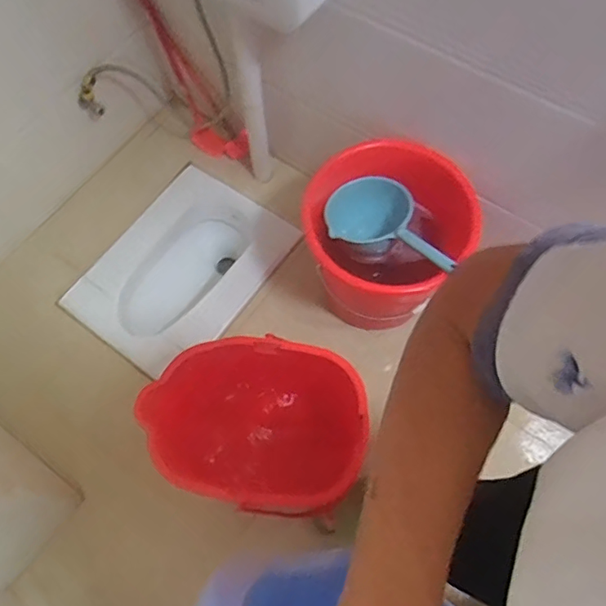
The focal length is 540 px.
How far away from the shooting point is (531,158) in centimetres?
110.5

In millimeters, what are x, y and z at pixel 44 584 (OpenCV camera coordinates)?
(-544, 592, 1144)

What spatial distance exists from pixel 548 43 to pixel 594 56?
7.2 cm

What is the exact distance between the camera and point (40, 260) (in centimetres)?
146.5

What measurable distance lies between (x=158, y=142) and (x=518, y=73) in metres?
1.044

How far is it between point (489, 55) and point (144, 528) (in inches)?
47.51

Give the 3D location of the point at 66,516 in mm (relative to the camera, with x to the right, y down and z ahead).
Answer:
(-523, 472, 1201)

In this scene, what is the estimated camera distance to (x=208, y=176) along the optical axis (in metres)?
1.571

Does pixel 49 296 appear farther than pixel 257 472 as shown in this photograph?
Yes

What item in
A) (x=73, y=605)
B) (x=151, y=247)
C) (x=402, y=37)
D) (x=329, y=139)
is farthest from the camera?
(x=151, y=247)

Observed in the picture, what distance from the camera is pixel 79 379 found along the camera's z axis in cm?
135.1

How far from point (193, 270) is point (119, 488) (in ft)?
2.164

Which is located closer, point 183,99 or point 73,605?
point 73,605

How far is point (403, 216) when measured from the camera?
1.243 metres

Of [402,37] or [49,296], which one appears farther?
[49,296]

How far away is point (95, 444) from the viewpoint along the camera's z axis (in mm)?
1289

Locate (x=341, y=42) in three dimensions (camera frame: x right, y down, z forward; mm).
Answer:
(80, -538, 1120)

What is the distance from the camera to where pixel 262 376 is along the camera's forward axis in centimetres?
125.3

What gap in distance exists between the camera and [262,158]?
5.081ft

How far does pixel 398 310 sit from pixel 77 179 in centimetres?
96.9

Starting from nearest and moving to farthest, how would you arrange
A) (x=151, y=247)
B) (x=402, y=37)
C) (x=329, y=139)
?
(x=402, y=37) < (x=329, y=139) < (x=151, y=247)

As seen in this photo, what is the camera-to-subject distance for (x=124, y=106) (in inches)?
60.18

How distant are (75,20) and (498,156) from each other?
3.604ft
